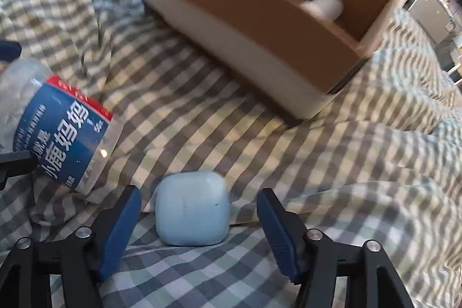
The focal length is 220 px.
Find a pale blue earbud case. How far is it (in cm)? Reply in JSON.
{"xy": [192, 208], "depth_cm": 12.5}
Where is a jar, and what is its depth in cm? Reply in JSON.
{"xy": [58, 125], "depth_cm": 10.0}
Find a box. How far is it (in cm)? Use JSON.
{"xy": [257, 12], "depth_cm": 10.9}
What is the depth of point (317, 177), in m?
0.13
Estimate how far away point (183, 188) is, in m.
0.13
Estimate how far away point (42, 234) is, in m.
0.12
